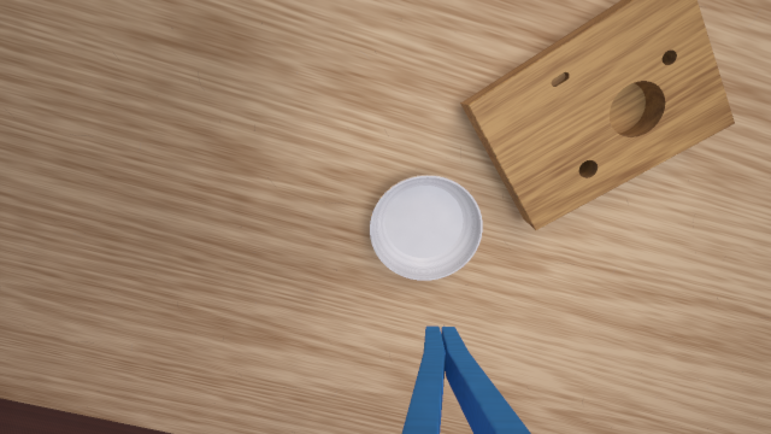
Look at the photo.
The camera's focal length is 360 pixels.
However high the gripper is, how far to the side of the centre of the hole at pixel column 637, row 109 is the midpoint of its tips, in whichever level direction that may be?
~14 centimetres
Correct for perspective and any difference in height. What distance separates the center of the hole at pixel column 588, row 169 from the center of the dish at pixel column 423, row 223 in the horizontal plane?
~10 centimetres
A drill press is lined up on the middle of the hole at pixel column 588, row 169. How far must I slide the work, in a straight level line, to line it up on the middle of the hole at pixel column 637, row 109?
~4 centimetres
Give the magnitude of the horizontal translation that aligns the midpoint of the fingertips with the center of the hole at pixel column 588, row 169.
~11 centimetres
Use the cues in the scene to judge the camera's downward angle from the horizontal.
~70 deg
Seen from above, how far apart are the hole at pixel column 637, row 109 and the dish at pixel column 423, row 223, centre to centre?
~13 centimetres
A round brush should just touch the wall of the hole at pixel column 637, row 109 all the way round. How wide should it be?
~3 centimetres
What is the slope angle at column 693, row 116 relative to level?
~0 deg
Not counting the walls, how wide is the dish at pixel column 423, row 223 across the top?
~7 centimetres
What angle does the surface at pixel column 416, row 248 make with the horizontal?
~0 deg
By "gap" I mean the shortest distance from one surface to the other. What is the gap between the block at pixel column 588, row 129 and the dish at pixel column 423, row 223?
~2 centimetres
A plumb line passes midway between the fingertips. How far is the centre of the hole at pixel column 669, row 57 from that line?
~16 centimetres
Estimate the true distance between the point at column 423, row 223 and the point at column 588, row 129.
~11 centimetres
